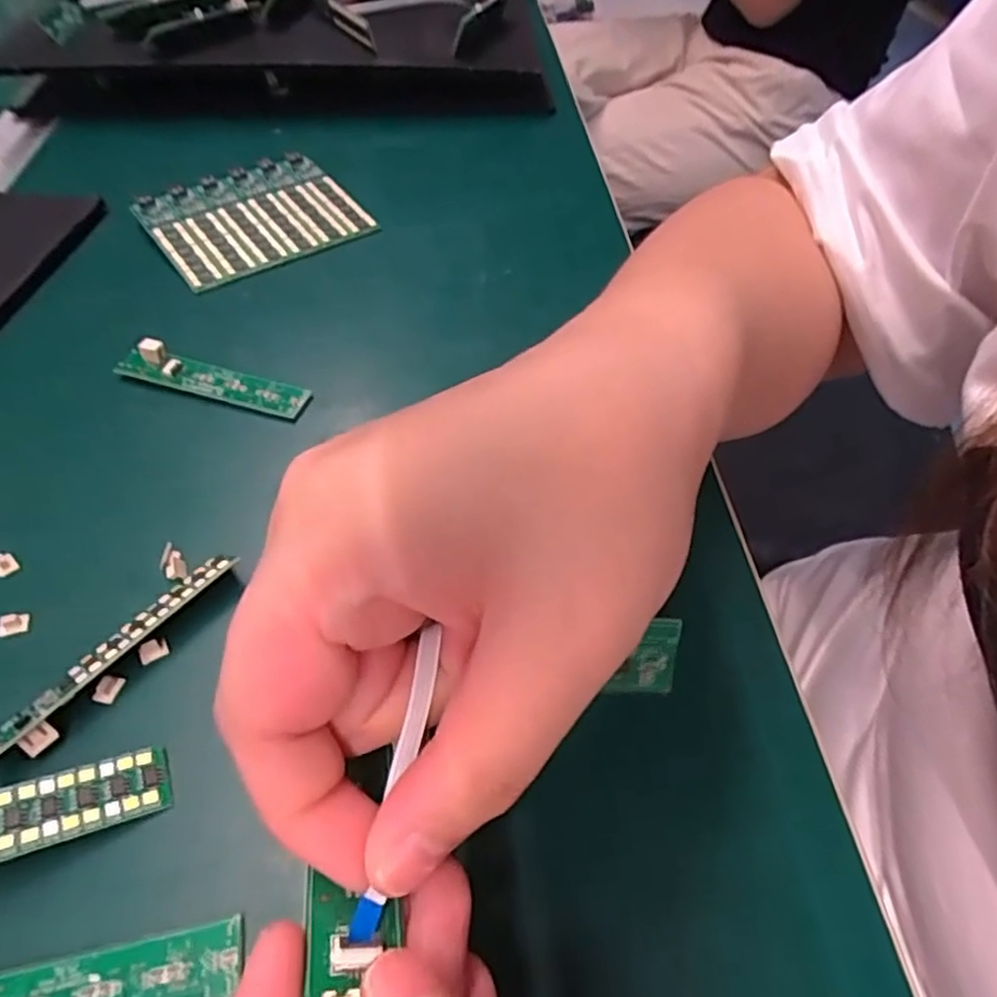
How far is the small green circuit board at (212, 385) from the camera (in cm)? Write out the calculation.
Endpoints: (126, 355), (308, 402)
True size ≈ 7.8 cm
Apparent size = √((308 − 126)² + (402 − 355)²) = 188 px
Focal length ≈ 690 px
Distance from the camera = focal length × true size / apparent size = 690 × 7.8 / 188 = 28.6 cm
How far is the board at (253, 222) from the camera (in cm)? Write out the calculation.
Endpoints: (130, 208), (377, 229)
True size ≈ 13.3 cm
Apparent size = √((377 − 130)² + (229 − 208)²) = 248 px
Distance from the camera = focal length × true size / apparent size = 690 × 13.3 / 248 = 37.0 cm
